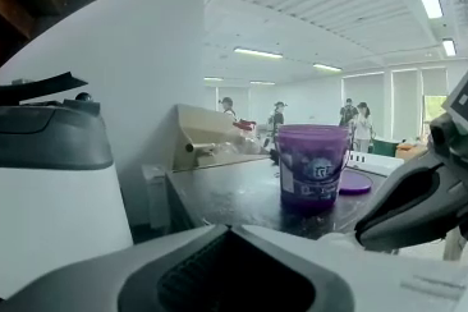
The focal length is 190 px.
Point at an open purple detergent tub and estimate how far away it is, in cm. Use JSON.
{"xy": [310, 164], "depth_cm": 35.3}
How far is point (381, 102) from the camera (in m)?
4.296
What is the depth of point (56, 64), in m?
1.047
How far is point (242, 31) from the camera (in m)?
3.294
